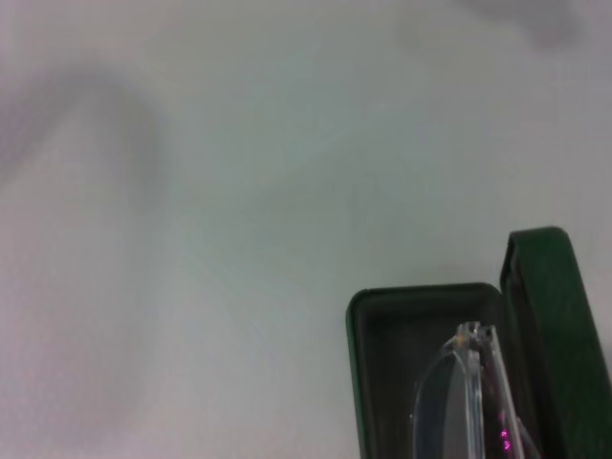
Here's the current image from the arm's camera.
I want to know how far the spot at column 308, row 26 is from the camera. Give it in m.
~0.291 metres.
what is distance between the spot at column 129, row 273 and the spot at column 183, row 75
Give it in m.
~0.099 metres.
Would you say the spot at column 177, row 388 or the spot at column 183, row 75 is farther from the camera?
The spot at column 183, row 75.
the spot at column 315, row 214 further than 0.16 metres from cam
(Y/N)
Y.
Identify the one closer to the camera: the spot at column 481, row 132 or the spot at column 129, row 273.
The spot at column 129, row 273.
depth of the spot at column 567, row 127
Give it in m.
~0.281 metres.
